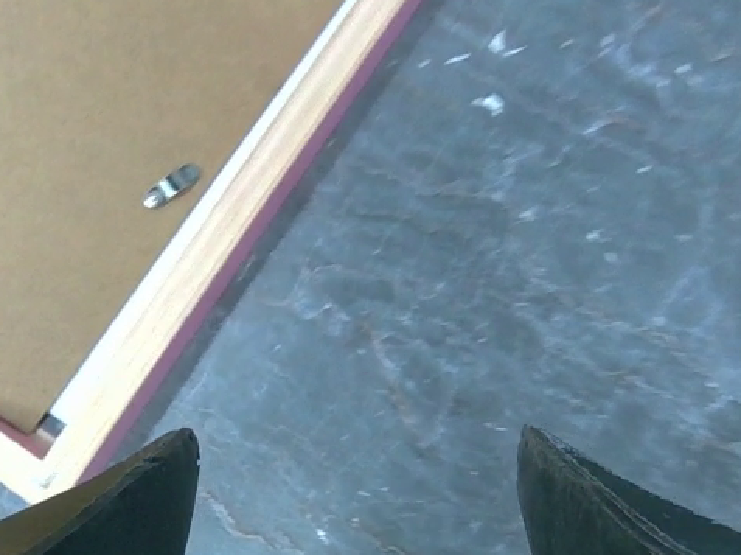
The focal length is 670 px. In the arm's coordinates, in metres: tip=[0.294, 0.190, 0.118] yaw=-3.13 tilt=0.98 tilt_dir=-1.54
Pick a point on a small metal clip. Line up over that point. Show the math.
Small metal clip: at (182, 176)
Going straight down, the gripper lands at: (365, 435)
Error right in the image ≈ -0.070 m
Error up in the image ≈ 0.098 m
Image right, in the arm's axes = (cos(yaw), sin(yaw)) = (cos(-3.13), sin(-3.13)) = (-1.000, -0.012)
Image up, in the arm's axes = (-sin(yaw), cos(yaw)) = (0.012, -1.000)
Move = error right × image right + error up × image up = -0.070 × (-1.000, -0.012) + 0.098 × (0.012, -1.000) = (0.071, -0.097) m
Target = tip + move = (0.294, 0.190) + (0.071, -0.097) = (0.365, 0.093) m
Length of the move = √(0.071² + (-0.097)²) = 0.120 m
Already lined up (within 0.02 m)? 0.120 ≥ 0.02, so no
